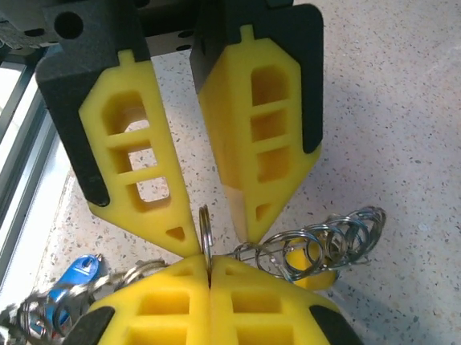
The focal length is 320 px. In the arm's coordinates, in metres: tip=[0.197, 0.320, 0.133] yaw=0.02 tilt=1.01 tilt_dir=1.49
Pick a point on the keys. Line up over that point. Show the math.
Keys: at (80, 268)
Going straight down, the gripper lands at: (178, 311)
Offset right in the picture ≈ -0.064 m
Offset up in the picture ≈ 0.023 m
Picture right, in the arm's axes = (cos(yaw), sin(yaw)) = (cos(0.02), sin(0.02)) = (1.000, 0.020)
Picture up, in the arm's axes = (-sin(yaw), cos(yaw)) = (-0.020, 1.000)
Move = offset right × picture right + offset up × picture up = -0.064 × (1.000, 0.020) + 0.023 × (-0.020, 1.000) = (-0.064, 0.022) m
Goal = tip + move = (0.197, 0.320) + (-0.064, 0.022) = (0.133, 0.342) m
Length of the move = √((-0.064)² + 0.022²) = 0.068 m
Lined up before the move (within 0.02 m)? 0.068 ≥ 0.02, so no
